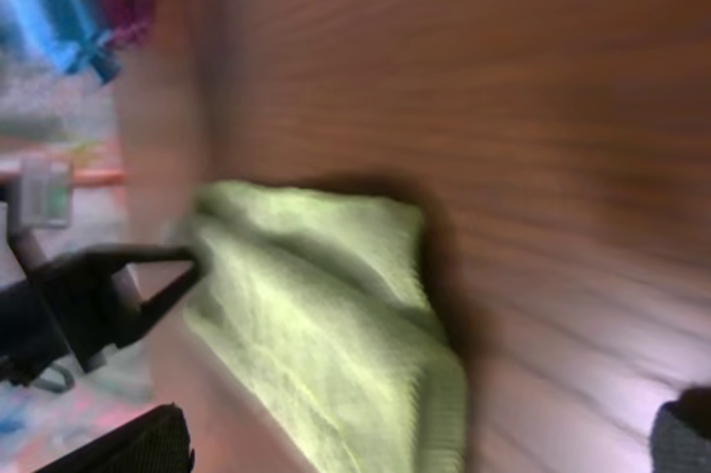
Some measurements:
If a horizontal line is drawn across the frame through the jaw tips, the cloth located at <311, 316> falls above it.
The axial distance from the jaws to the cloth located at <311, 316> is 0.09 meters.
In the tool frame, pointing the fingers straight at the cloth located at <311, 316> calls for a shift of 0.04 meters to the left and 0.03 meters down.
